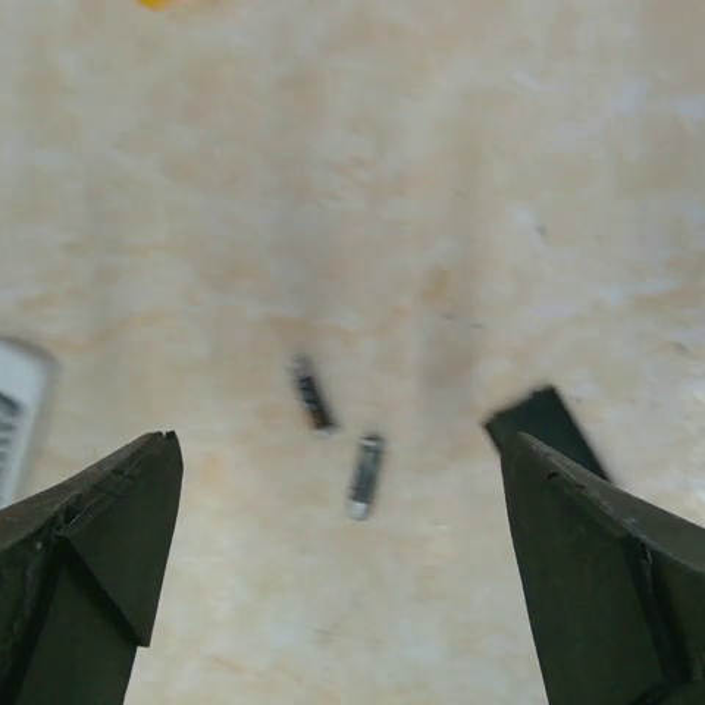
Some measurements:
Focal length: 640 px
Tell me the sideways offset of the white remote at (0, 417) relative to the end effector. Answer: I'd say 20.5 cm to the left.
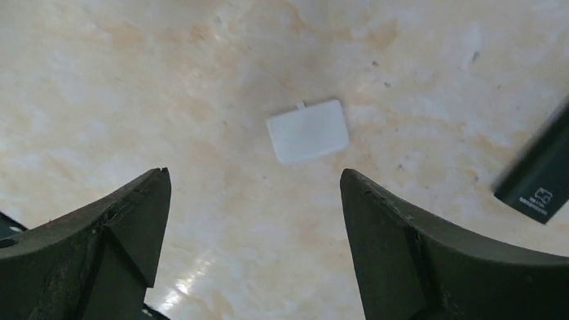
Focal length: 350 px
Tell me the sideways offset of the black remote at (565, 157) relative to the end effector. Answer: I'd say 19.2 cm to the right.
